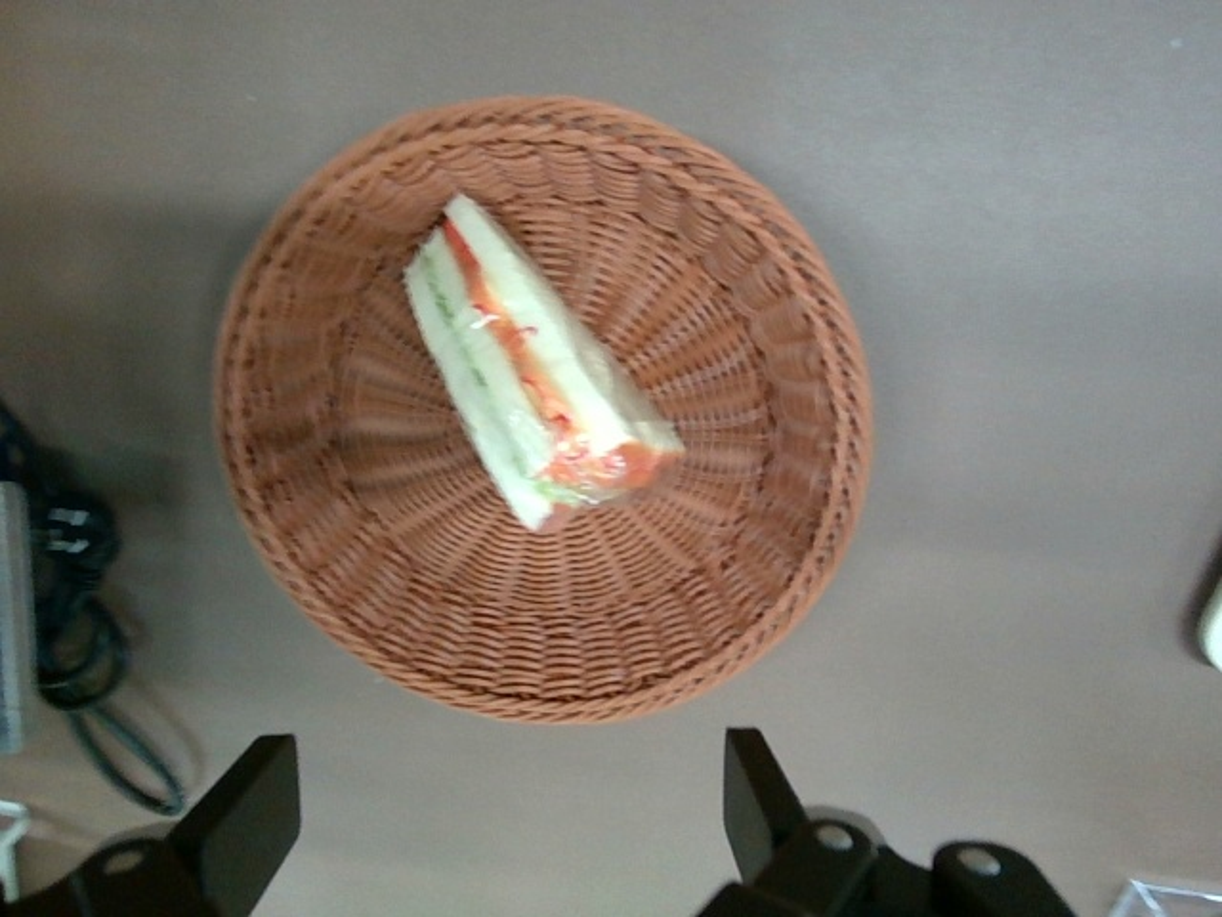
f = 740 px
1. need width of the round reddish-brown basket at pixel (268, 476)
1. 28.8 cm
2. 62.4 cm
1
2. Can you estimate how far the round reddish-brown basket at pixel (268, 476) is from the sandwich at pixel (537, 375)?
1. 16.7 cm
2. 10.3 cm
1
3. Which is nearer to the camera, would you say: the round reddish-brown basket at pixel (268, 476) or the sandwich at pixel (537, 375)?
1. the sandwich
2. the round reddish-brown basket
1
